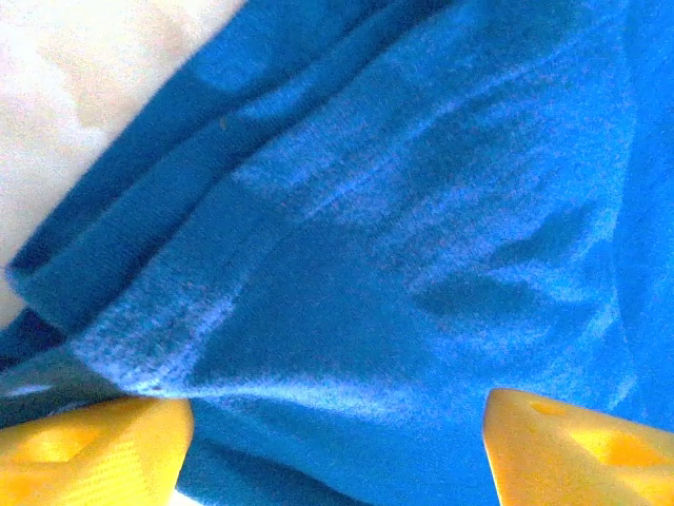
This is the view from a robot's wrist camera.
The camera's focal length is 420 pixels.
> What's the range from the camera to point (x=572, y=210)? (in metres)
0.116
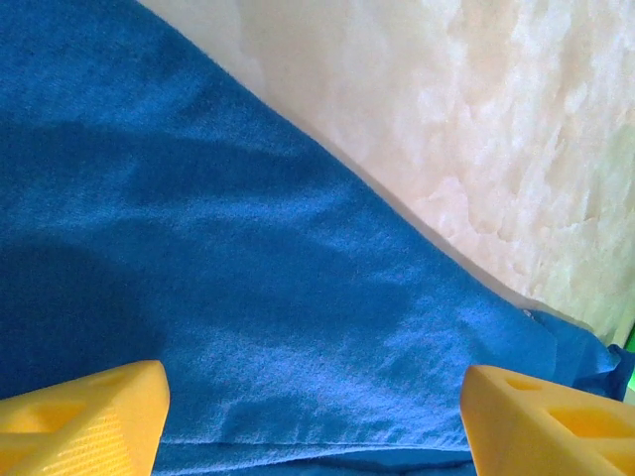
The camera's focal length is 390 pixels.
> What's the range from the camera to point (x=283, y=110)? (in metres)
0.114
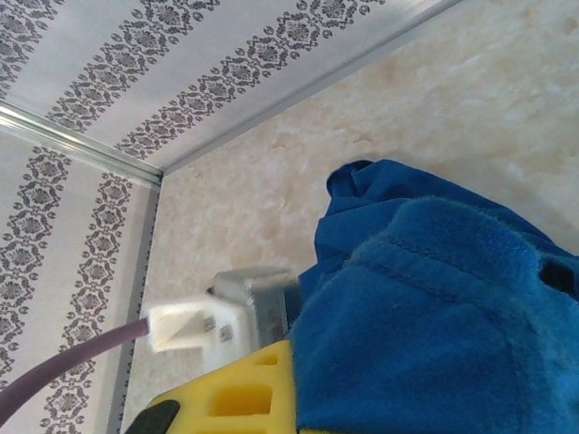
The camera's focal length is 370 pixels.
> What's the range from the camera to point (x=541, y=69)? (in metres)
0.347
